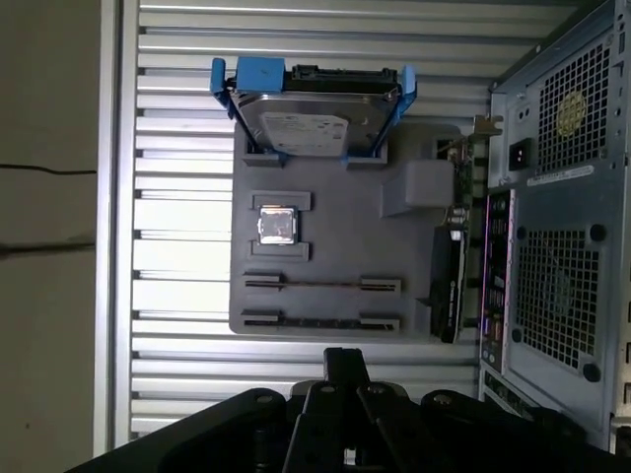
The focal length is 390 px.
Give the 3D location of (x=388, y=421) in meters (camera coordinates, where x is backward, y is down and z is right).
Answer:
(-0.097, 0.045, 0.018)

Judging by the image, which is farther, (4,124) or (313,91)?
(4,124)

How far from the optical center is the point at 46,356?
1.187 meters

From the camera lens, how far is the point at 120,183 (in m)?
0.376

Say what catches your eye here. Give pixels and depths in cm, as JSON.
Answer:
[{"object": "ram", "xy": [322, 282], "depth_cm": 37.0}]

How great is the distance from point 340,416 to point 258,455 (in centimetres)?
2.8

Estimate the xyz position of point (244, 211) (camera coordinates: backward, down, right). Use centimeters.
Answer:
(-36.7, -2.8, -6.8)

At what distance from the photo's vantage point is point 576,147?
0.269m

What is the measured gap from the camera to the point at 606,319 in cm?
21.8

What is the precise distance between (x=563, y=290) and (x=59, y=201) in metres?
1.328

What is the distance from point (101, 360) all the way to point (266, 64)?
32.3cm

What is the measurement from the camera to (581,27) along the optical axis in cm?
24.9

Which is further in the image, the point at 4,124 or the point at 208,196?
the point at 4,124

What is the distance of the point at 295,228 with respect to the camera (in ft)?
1.179

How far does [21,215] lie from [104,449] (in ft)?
3.592

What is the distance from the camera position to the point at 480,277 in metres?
0.379

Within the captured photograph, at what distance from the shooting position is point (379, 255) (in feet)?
1.214

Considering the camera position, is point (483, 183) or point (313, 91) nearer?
point (313, 91)
